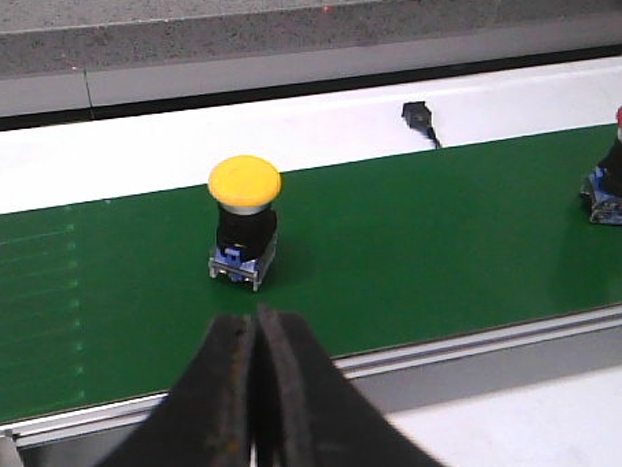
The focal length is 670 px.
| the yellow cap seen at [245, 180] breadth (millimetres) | 36 |
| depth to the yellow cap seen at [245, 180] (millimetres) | 341 |
